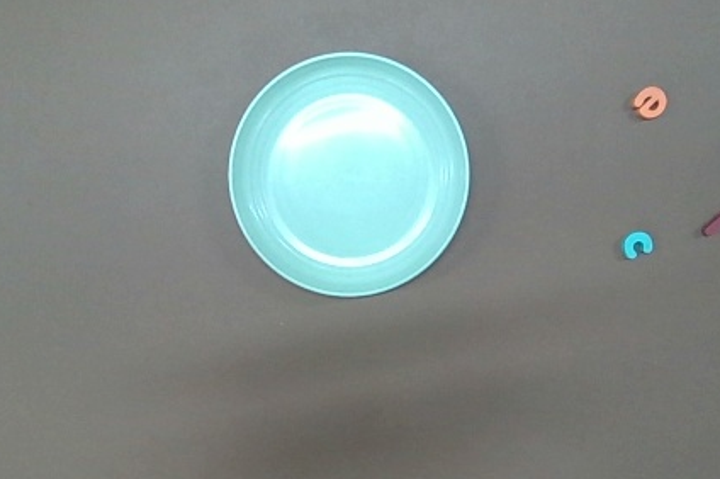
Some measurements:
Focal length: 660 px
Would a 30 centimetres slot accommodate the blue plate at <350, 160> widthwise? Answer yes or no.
Yes
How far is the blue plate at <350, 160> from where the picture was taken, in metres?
Around 0.558 metres
